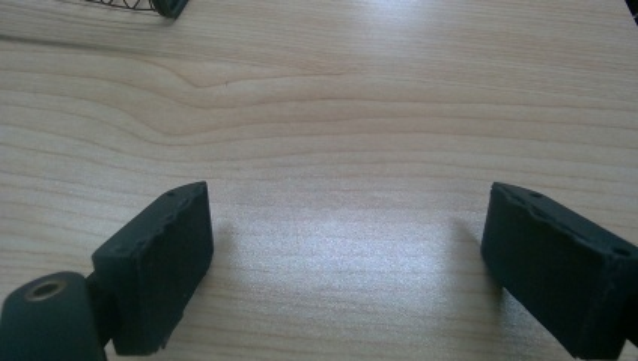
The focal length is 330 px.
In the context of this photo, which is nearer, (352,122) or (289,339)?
(289,339)

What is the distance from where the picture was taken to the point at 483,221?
0.358 feet

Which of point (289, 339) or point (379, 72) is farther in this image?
point (379, 72)

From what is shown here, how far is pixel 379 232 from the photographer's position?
107 mm

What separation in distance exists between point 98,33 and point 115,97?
43 mm

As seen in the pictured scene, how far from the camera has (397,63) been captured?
0.142m

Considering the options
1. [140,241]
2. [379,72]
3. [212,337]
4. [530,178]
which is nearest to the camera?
[140,241]

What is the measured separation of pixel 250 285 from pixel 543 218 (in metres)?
0.078

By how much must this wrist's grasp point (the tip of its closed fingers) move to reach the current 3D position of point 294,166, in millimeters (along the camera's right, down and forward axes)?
(-18, -12, 5)

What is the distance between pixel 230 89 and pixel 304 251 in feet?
0.244

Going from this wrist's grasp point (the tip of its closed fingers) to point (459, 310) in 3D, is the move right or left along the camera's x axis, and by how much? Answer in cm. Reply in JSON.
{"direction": "right", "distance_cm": 3.3}

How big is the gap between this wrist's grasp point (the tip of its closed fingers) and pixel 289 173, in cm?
2.1

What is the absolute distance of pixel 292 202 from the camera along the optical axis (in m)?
0.111

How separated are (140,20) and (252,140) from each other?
9.2cm

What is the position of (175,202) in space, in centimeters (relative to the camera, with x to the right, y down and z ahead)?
(-3.4, 0.5, 7.7)

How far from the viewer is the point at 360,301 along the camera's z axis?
0.317 ft

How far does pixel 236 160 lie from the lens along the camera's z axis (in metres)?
0.118

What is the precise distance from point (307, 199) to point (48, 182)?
91mm

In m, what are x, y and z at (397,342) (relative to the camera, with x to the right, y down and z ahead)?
(0.022, 0.046, 0.092)

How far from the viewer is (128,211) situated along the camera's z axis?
0.356 ft

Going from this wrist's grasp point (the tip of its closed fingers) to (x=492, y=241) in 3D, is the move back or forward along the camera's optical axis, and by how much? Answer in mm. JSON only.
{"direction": "back", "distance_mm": 27}

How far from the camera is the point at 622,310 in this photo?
5.8cm

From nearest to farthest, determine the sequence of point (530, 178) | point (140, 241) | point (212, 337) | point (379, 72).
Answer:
point (140, 241)
point (212, 337)
point (530, 178)
point (379, 72)

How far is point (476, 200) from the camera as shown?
0.113 meters

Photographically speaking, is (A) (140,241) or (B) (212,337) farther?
(B) (212,337)

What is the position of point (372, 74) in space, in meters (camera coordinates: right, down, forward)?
(0.023, -0.045, 0.139)

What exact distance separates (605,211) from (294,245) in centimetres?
10.7
